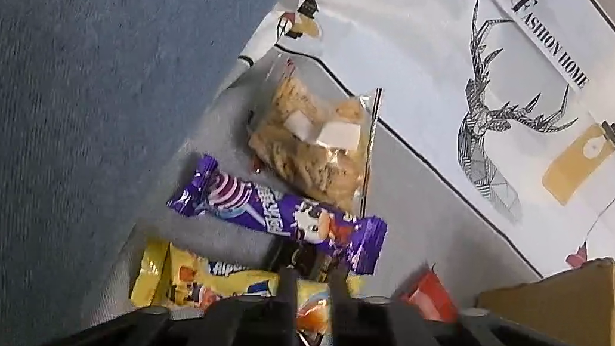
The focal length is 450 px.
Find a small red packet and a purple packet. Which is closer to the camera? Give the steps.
Small red packet: at (429, 294), depth: about 32.8 cm
Purple packet: at (237, 200), depth: about 24.4 cm
Comparison: 24.4 < 32.8
Closer: purple packet
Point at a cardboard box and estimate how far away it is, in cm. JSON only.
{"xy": [591, 308], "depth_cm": 27.1}
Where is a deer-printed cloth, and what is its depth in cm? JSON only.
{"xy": [541, 31], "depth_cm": 43.5}
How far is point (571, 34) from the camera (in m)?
0.430
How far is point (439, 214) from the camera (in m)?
0.381
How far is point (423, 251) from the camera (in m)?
0.352
